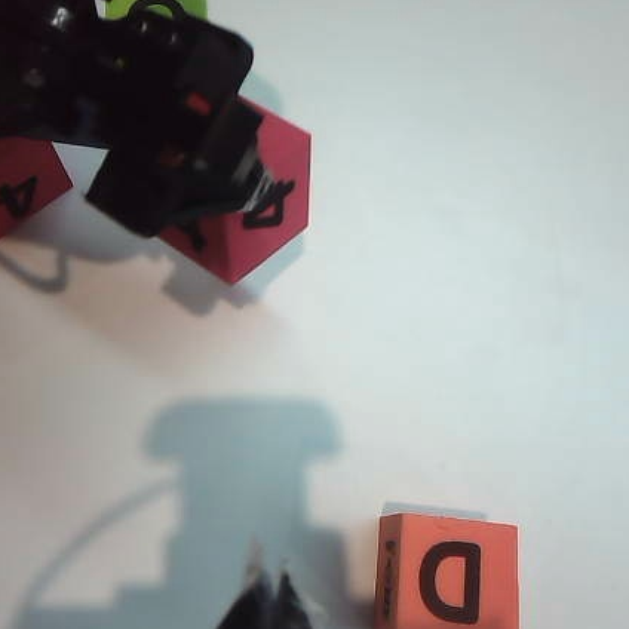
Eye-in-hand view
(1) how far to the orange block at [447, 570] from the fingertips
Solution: 0.199 m
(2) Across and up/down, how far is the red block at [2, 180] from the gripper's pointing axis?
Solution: 0.151 m left and 0.025 m down
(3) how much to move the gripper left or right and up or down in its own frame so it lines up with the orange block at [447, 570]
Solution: 0.052 m right and 0.148 m down
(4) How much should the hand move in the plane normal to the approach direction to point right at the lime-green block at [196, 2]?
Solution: 0.068 m left and 0.042 m up
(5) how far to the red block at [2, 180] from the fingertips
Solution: 0.284 m
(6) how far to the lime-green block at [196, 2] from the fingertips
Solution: 0.328 m
